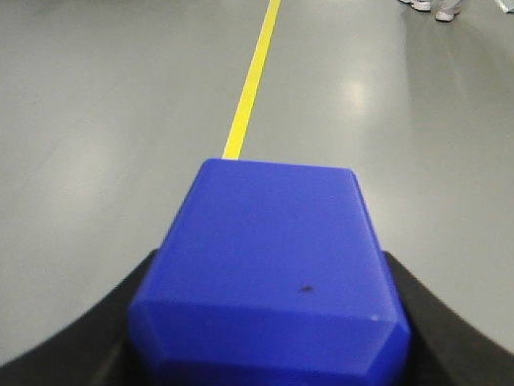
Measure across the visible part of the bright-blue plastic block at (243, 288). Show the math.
Actual span ≈ 4.5 cm
Endpoints: (139, 288), (395, 288)
Span in the image = 395 - 139 = 256 px
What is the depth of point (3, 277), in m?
1.268
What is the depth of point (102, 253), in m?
1.341
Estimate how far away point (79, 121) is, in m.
1.766
